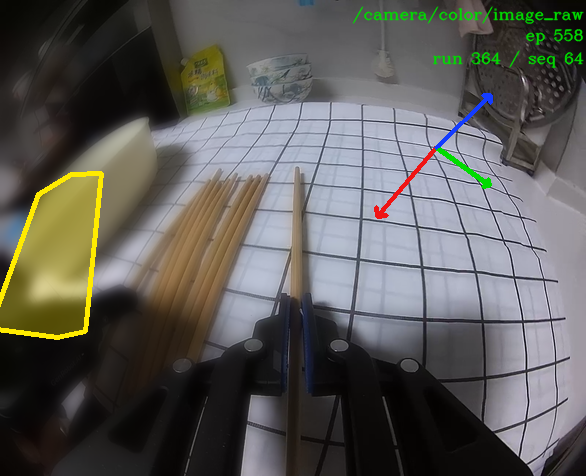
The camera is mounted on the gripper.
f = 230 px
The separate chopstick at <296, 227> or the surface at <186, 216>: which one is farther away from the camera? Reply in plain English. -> The surface at <186, 216> sits farther back.
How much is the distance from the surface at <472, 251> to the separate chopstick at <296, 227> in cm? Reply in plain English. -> Around 14.3 cm, point to point.
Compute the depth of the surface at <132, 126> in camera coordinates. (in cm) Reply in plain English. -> Its depth is about 26.6 cm.
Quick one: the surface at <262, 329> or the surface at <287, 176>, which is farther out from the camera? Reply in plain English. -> The surface at <287, 176> is more distant.
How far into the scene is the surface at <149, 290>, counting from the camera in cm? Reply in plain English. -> It's about 15.1 cm away.
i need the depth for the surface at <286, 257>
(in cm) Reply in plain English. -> The surface at <286, 257> sits about 15.8 cm away.
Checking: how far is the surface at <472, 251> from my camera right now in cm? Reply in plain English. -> Estimated at 13.8 cm.
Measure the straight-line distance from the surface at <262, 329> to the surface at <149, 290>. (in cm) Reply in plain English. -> About 12.1 cm.
